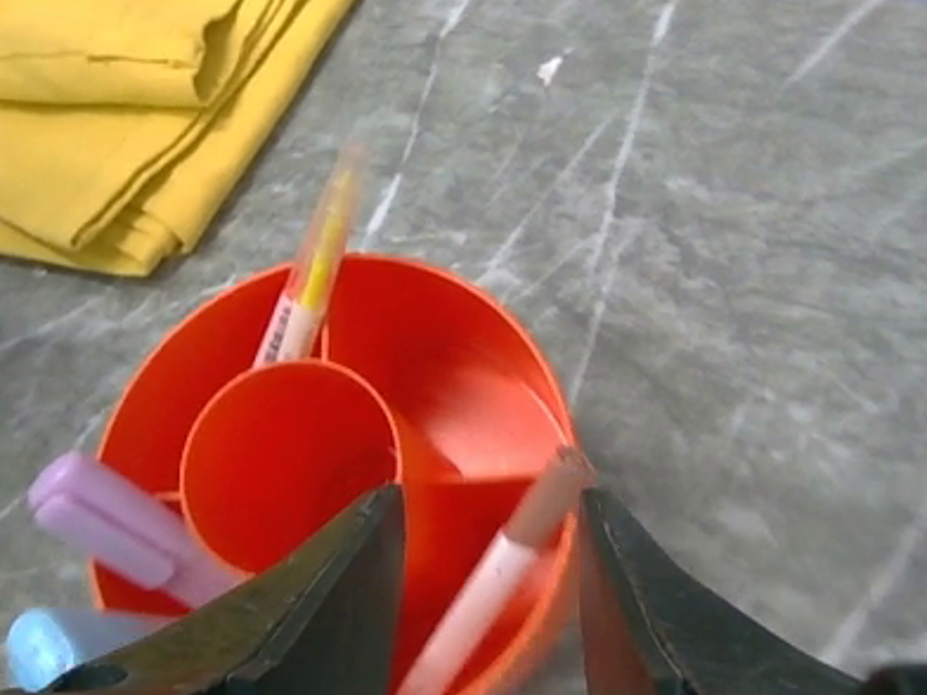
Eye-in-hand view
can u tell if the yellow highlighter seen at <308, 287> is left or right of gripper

The answer is left.

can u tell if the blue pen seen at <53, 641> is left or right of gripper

The answer is left.

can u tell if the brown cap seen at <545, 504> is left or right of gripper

The answer is right.

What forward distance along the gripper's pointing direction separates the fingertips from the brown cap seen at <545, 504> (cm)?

Still 5.8 centimetres.

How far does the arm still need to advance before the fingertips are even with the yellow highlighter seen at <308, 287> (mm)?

Roughly 119 millimetres ahead of the tips.

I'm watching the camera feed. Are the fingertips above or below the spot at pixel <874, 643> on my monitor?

In the frame, the fingertips are above the spot at pixel <874, 643>.

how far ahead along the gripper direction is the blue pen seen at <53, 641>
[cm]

Looks like 1.1 centimetres.

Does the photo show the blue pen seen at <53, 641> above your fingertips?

No.

